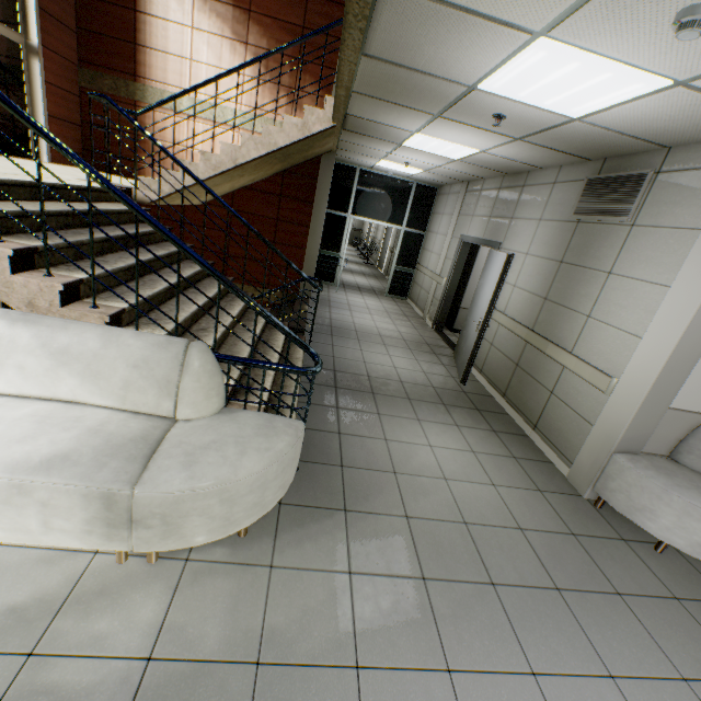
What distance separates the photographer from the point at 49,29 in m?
5.85

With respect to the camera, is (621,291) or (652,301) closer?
(652,301)

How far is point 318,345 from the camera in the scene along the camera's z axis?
577cm

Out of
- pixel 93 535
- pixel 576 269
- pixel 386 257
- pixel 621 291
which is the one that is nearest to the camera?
pixel 93 535

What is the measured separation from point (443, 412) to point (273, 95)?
6977mm

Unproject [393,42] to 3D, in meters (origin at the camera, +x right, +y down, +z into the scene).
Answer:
(0.31, -2.24, 2.54)

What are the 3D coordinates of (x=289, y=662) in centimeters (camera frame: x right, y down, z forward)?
(-30, 155, 174)

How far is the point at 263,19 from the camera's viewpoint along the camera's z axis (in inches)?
259

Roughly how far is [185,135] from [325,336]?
17.0 ft

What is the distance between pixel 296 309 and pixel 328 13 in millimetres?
5590

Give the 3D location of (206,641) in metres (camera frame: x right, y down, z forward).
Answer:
(-0.72, 1.45, 1.75)

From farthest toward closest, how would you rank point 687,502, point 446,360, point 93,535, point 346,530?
1. point 446,360
2. point 687,502
3. point 346,530
4. point 93,535

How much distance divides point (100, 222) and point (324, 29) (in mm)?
3821

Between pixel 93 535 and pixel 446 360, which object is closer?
pixel 93 535

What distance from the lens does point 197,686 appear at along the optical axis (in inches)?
62.5

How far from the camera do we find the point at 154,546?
6.31ft

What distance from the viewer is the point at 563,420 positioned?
13.1 ft

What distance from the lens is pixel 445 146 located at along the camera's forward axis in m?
5.16

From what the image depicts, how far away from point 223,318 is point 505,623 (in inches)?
143

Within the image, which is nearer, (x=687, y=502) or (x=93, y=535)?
(x=93, y=535)

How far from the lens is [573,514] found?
3.25 meters

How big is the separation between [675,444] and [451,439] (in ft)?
6.79

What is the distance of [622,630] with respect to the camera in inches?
90.0
